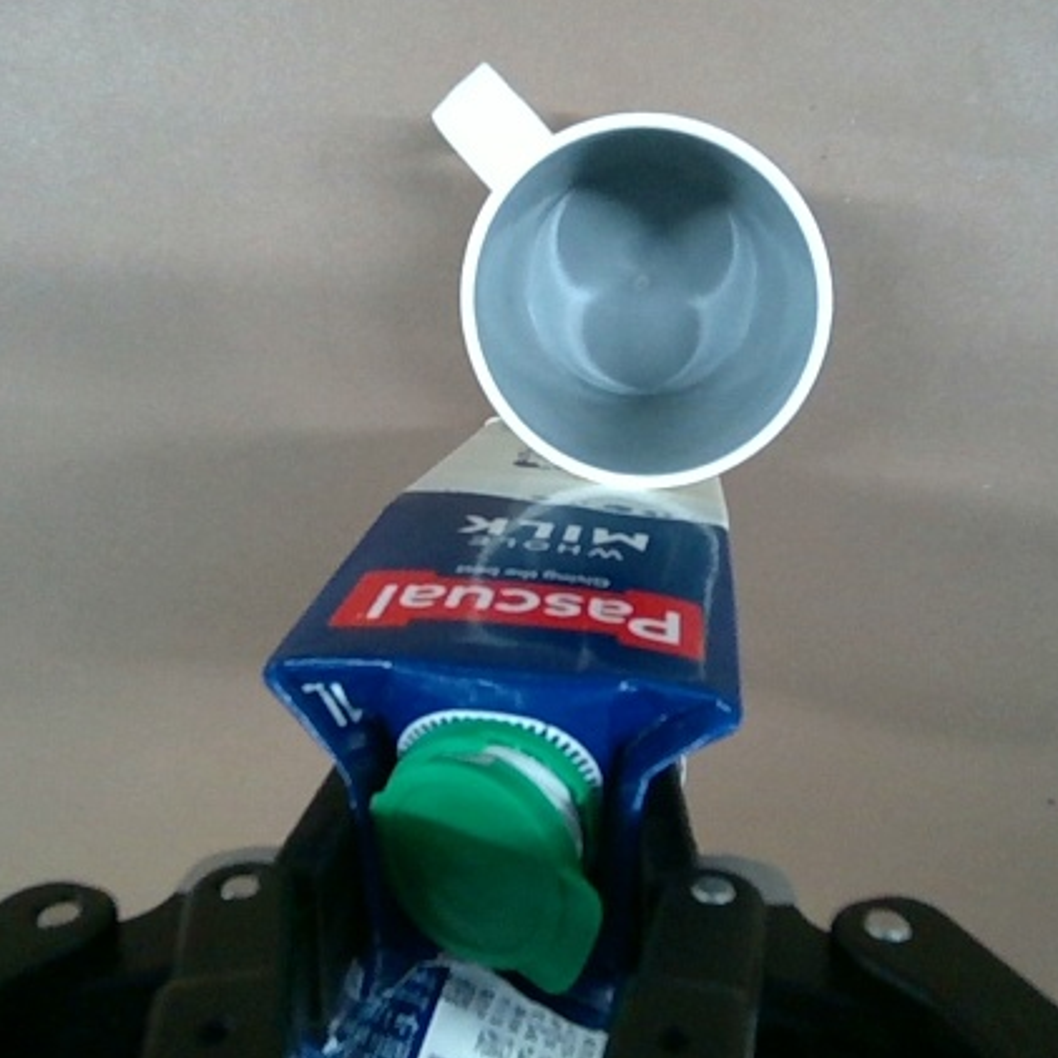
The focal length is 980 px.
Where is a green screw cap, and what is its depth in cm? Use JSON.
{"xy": [483, 810], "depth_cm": 12.6}
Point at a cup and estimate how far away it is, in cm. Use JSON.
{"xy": [644, 262], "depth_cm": 30.1}
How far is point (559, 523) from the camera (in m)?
0.180
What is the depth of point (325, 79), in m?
0.298
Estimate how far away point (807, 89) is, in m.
0.288
